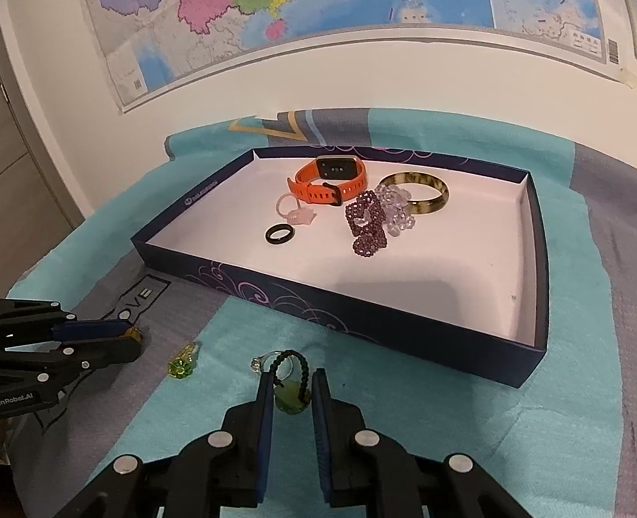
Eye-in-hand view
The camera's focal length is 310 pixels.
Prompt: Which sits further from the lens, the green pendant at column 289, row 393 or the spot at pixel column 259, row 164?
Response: The spot at pixel column 259, row 164.

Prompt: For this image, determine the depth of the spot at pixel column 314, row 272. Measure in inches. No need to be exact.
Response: Maybe 8 inches.

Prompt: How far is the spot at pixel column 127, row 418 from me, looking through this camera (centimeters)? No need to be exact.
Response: I'd estimate 14 centimeters.

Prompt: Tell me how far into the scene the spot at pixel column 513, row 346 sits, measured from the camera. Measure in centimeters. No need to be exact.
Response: Approximately 10 centimeters.

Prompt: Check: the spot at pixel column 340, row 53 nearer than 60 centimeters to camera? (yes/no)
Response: yes

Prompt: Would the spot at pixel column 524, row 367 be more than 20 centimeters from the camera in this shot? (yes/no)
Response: no

